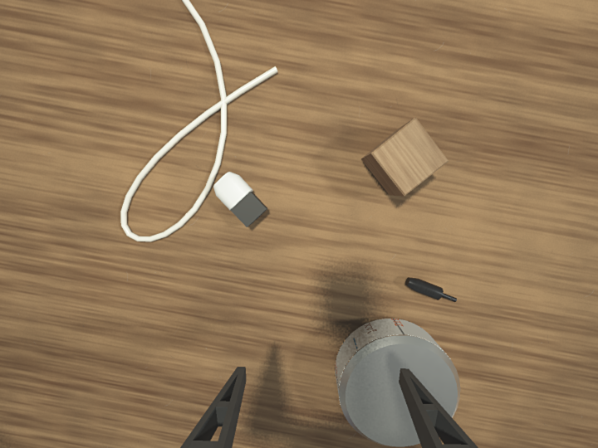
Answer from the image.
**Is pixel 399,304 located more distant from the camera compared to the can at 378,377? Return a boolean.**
True

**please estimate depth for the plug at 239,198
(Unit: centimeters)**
20.6

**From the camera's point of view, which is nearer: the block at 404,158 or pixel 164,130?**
block at 404,158

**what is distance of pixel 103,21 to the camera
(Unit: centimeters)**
20.9

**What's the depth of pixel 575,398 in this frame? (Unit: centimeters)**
23.5

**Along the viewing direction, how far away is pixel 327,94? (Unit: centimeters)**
21.1

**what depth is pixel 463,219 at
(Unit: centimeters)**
22.0

